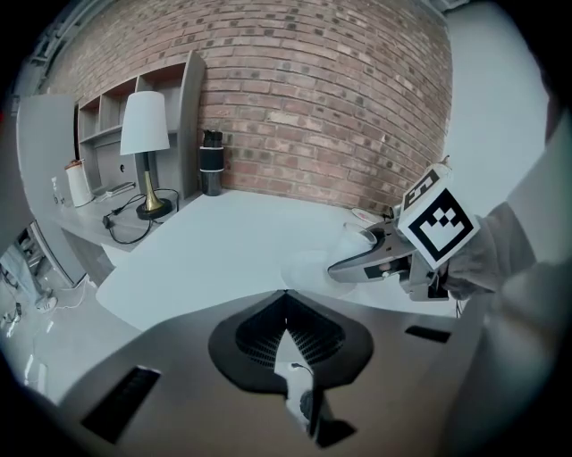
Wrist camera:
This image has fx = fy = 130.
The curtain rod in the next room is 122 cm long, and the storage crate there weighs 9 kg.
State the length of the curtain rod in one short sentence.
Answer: The curtain rod is 122 cm long.
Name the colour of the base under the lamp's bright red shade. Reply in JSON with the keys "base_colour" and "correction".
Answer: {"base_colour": "black", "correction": "The lamp's shade is white, not bright red."}
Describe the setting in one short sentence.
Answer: It is an indoor room with a white table in front of a brick wall.
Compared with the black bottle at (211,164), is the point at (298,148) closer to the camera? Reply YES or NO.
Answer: NO
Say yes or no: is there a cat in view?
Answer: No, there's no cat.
